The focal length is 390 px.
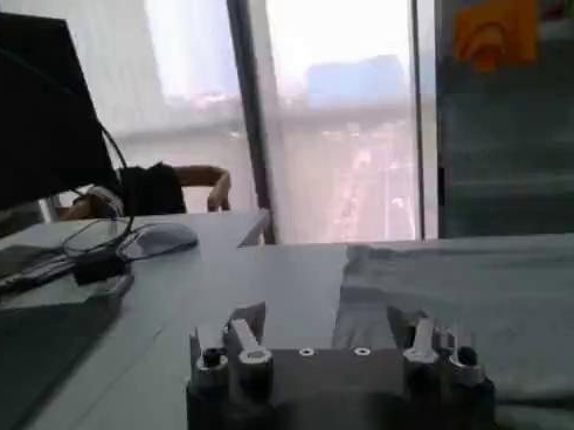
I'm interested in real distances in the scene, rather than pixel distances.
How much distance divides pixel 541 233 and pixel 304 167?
37.95 inches

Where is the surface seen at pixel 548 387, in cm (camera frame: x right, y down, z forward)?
(18.3, 12.0, 25.8)

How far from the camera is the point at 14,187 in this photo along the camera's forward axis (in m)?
0.704

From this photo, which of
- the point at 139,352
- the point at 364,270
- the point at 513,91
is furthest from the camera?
the point at 513,91

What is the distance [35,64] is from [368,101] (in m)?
1.177

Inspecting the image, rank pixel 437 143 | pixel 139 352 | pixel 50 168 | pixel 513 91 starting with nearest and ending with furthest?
pixel 139 352, pixel 50 168, pixel 437 143, pixel 513 91

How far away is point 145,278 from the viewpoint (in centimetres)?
54.7

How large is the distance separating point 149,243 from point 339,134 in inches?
45.87

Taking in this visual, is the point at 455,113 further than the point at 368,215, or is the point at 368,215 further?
the point at 368,215

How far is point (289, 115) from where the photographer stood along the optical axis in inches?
66.24

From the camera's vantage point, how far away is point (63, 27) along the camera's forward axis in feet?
2.581

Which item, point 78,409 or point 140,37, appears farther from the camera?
point 140,37

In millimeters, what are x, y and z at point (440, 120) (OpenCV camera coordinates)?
(349, -214, 863)

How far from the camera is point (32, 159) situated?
72.8 cm

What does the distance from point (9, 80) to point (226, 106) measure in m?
1.108

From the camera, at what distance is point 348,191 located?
5.620 feet

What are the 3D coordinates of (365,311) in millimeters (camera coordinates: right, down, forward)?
(79, 97, 383)

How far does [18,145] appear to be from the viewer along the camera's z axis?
0.706 meters

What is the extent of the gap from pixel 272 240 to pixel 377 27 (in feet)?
3.373

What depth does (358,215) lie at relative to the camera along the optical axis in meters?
1.736

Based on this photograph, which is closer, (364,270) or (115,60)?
(364,270)

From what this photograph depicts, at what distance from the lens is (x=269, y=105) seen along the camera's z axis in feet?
5.556

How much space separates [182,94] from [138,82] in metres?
0.226
